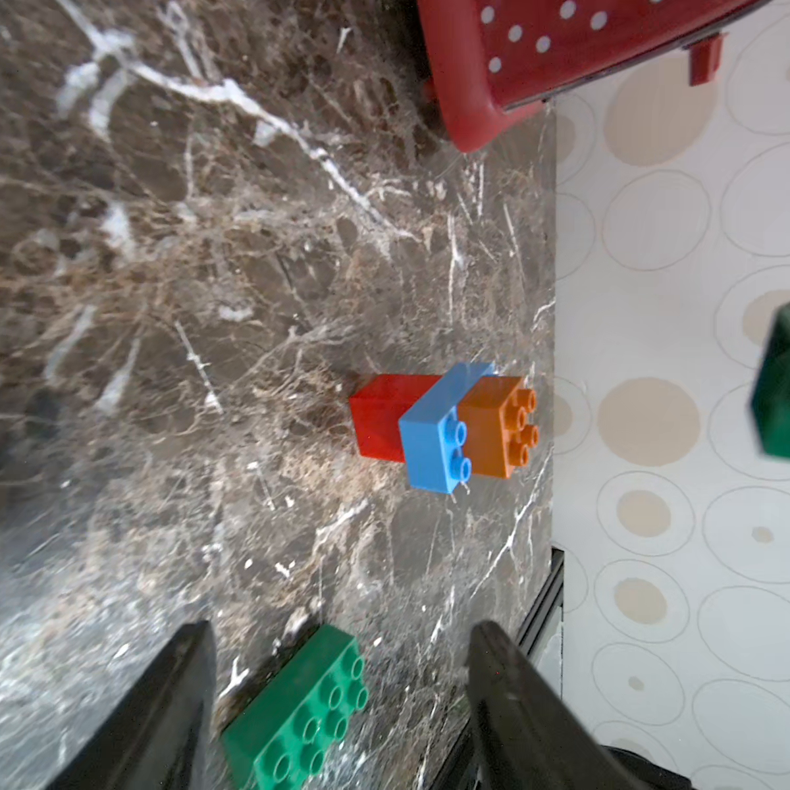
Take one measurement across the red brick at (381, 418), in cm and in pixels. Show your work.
True size ≈ 4.4 cm
Edges: (365, 457), (400, 375)
Size in the image = √((400 − 365)² + (457 − 375)²) = 89 px
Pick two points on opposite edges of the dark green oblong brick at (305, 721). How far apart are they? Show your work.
True size ≈ 3.9 cm
Edges: (266, 685), (331, 746)
Size in the image = √((331 − 266)² + (746 − 685)²) = 89 px
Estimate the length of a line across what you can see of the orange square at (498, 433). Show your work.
True size ≈ 4.2 cm
Edges: (495, 376), (502, 479)
Size in the image = √((502 − 495)² + (479 − 376)²) = 103 px
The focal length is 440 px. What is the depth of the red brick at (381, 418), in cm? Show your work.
Depth = focal length × true size / size in the image = 440 × 4.4 / 89 = 21.8 cm
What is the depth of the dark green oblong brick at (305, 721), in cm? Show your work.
Depth = focal length × true size / size in the image = 440 × 3.9 / 89 = 19.3 cm
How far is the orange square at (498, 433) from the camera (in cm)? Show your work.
Depth = focal length × true size / size in the image = 440 × 4.2 / 103 = 17.9 cm
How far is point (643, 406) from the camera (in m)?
0.55
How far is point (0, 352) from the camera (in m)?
0.11
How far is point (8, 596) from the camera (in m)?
0.11
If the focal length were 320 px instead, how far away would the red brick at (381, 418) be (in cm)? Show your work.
Depth = focal length × true size / size in the image = 320 × 4.4 / 89 = 15.8 cm
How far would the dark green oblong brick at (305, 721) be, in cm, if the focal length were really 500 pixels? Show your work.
Depth = focal length × true size / size in the image = 500 × 3.9 / 89 = 21.9 cm
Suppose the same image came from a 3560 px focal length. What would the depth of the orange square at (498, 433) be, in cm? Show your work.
Depth = focal length × true size / size in the image = 3560 × 4.2 / 103 = 145.2 cm
